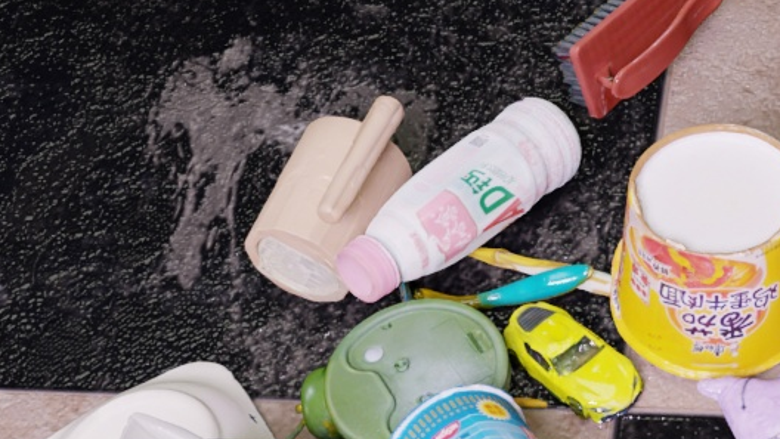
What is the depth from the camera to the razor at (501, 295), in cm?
91.4
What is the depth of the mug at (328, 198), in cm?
93.2
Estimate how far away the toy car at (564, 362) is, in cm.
87.0
